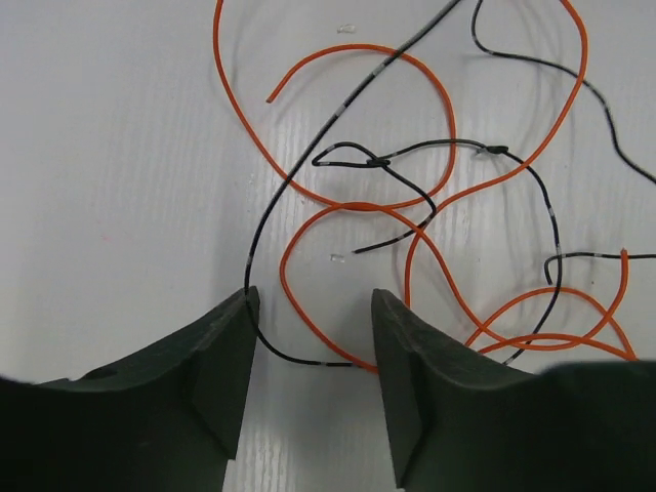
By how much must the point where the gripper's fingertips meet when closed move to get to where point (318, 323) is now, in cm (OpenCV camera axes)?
(0.1, 1.1, 0.3)

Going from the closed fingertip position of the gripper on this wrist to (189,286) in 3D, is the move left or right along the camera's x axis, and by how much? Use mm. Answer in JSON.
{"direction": "left", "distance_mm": 48}

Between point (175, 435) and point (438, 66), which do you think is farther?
point (438, 66)

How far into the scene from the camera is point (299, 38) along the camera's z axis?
0.511ft

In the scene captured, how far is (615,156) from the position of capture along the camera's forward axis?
6.21 inches

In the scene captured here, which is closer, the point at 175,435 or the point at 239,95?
the point at 175,435

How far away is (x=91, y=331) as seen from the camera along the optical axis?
0.150m

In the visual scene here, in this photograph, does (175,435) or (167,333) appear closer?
(175,435)

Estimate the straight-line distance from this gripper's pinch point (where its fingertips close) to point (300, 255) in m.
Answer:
0.016

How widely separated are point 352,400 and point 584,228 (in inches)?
4.45

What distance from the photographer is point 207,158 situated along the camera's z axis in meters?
0.153

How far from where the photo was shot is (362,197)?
0.506 ft

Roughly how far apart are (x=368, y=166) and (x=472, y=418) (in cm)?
11.9

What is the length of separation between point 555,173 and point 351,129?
3.24 inches

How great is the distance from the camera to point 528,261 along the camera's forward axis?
155 millimetres

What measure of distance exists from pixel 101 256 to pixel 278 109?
88mm

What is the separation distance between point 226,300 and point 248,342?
0.015m

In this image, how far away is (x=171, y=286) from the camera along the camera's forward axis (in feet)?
0.496

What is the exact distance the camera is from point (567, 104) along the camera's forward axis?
15.8cm

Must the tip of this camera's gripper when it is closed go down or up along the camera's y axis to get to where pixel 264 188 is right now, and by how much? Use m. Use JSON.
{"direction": "up", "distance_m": 0.041}

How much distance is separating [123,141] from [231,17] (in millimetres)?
64

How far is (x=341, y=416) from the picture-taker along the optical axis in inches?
5.97

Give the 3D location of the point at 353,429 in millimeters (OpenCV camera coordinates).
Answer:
(8, 68, 151)

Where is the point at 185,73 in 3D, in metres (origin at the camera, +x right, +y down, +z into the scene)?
(-0.056, -0.069, 0.154)

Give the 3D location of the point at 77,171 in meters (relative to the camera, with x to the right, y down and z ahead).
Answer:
(-0.097, -0.031, 0.152)
